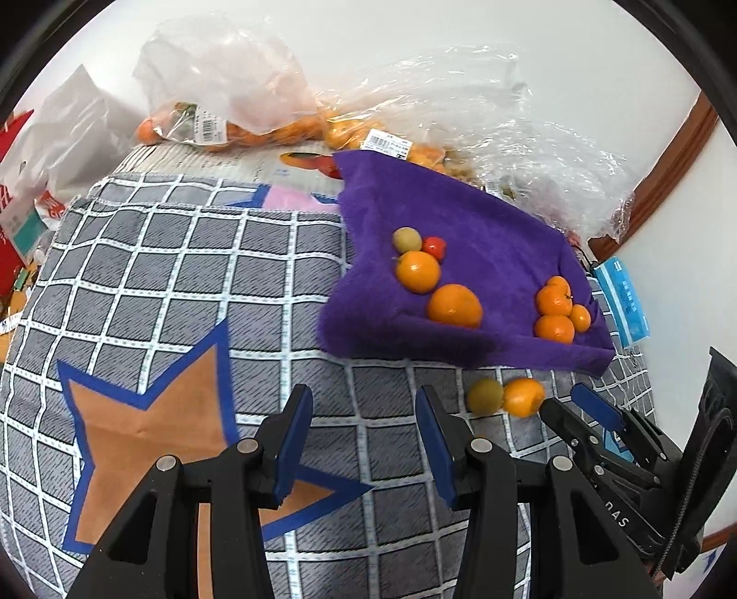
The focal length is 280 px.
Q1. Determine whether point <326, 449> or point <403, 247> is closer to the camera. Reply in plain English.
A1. Of point <326, 449> and point <403, 247>, the one in front from the camera's view is point <326, 449>.

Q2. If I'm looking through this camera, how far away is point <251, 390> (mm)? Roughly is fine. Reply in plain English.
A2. In this image, the depth of point <251, 390> is roughly 143 mm.

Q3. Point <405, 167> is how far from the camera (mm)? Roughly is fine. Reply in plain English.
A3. The camera is separated from point <405, 167> by 269 mm.

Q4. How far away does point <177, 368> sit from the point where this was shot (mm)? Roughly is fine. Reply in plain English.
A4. From the lens, point <177, 368> is about 134 mm away.

